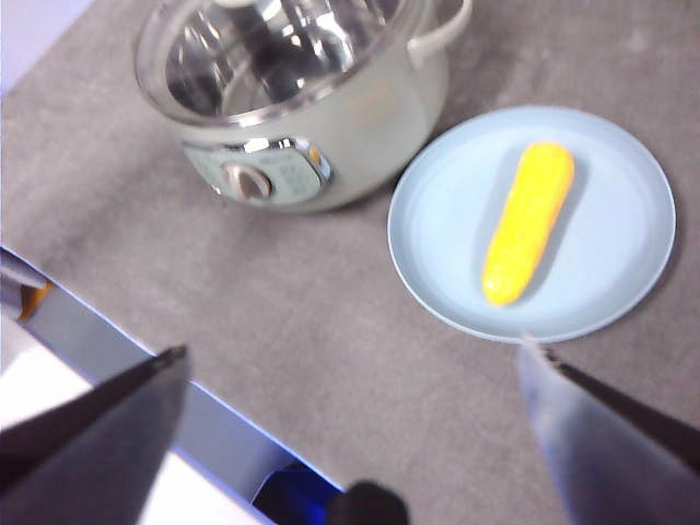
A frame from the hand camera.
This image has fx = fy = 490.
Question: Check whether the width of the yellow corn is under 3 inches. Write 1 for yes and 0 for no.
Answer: 1

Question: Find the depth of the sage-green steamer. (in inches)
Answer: 14.2 inches.

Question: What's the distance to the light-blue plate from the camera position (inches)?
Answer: 14.3 inches.

